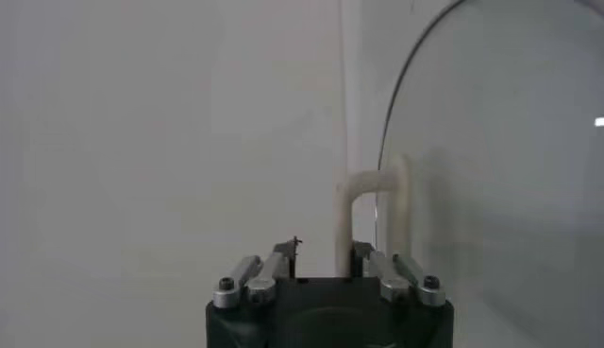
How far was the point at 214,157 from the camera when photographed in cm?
51.1

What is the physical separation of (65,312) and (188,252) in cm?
21.5

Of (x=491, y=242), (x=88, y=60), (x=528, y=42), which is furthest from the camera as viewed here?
(x=88, y=60)

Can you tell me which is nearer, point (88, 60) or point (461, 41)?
point (461, 41)

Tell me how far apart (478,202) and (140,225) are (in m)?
0.497

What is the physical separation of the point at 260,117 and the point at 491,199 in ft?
1.339

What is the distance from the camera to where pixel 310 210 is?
53.5 cm

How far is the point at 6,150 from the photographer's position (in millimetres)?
469

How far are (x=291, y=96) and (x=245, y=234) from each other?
0.244 metres

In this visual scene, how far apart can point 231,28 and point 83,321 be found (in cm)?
53.4

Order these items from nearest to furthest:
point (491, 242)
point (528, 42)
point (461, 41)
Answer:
point (528, 42), point (491, 242), point (461, 41)

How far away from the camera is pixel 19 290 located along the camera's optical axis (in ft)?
1.594

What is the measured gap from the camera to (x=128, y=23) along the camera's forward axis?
0.481 meters

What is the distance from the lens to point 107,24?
18.77 inches

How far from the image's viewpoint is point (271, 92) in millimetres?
517

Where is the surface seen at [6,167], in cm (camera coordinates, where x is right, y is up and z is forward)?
(-45.5, 1.1, 47.0)

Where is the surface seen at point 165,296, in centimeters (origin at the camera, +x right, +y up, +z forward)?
(-23.2, -20.3, 51.8)

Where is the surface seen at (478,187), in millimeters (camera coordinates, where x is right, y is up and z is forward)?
(98, -7, 173)

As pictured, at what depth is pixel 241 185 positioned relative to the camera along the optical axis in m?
0.520

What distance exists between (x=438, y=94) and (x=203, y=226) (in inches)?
16.68

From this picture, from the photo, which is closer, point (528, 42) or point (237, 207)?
point (528, 42)

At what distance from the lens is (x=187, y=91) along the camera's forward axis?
1.635 feet
